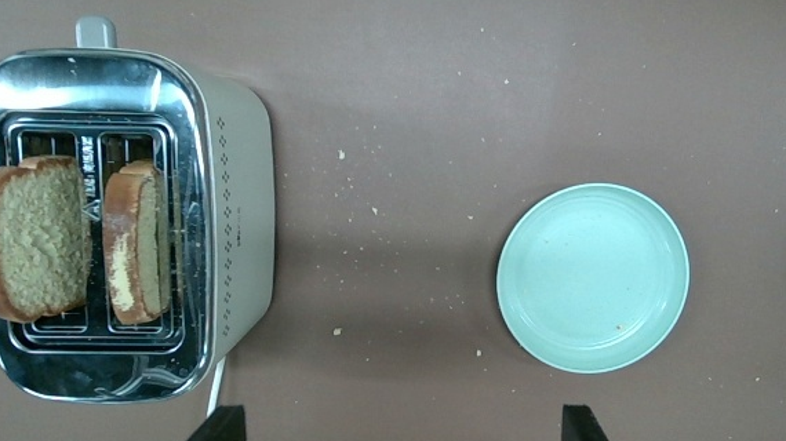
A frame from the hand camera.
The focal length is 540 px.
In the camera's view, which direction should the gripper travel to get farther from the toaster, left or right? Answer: Right.
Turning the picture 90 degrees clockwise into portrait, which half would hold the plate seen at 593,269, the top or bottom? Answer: Bottom.
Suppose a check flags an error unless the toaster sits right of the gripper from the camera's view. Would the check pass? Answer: No.
